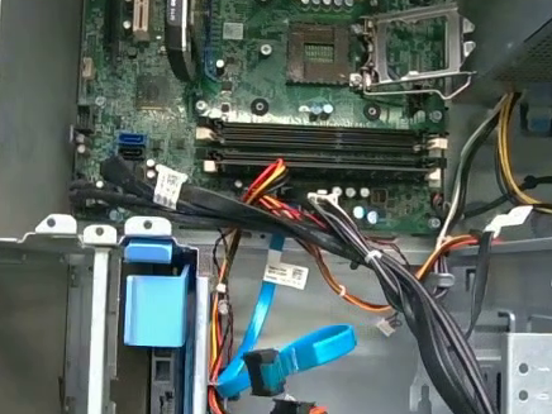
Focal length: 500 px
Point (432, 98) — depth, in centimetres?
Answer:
34.5 cm
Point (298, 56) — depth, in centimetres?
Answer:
34.4 cm
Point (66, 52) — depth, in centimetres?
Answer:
31.1 cm
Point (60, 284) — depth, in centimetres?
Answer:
31.3 cm
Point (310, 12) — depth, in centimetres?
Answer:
34.9 cm
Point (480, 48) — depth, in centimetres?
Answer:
31.7 cm
